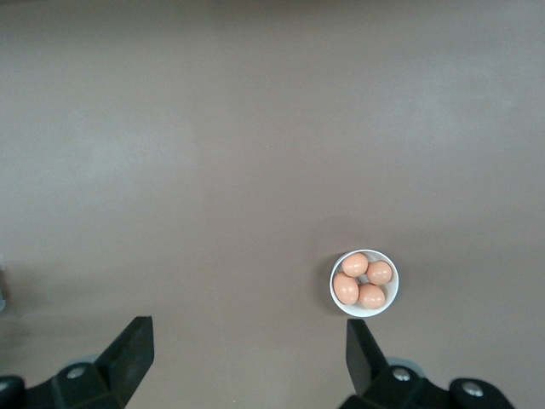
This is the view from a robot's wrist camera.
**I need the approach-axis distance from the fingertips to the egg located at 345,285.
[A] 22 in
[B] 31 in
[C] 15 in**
[C] 15 in

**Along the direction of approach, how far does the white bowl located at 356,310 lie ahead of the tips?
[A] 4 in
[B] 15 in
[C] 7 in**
[B] 15 in

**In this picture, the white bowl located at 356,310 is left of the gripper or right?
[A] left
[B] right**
[B] right

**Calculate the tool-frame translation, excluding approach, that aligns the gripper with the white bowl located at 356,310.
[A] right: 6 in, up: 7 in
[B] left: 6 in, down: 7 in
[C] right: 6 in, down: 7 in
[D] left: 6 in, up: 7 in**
[C] right: 6 in, down: 7 in

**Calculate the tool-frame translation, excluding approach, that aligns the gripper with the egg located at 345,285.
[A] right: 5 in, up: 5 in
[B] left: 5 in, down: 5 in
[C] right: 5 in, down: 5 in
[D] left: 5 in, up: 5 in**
[C] right: 5 in, down: 5 in

